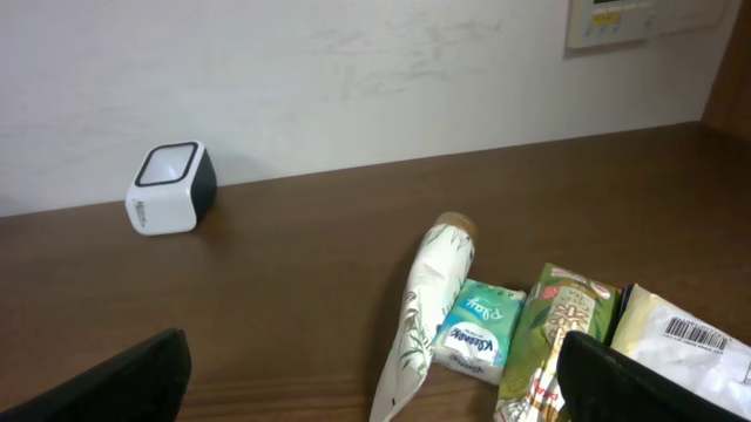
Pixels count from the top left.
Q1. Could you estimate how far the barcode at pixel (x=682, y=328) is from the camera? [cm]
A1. 22

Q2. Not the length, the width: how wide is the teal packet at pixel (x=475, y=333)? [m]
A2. 0.05

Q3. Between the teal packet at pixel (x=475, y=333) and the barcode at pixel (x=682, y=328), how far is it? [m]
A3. 0.12

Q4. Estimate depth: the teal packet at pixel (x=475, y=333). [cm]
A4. 27

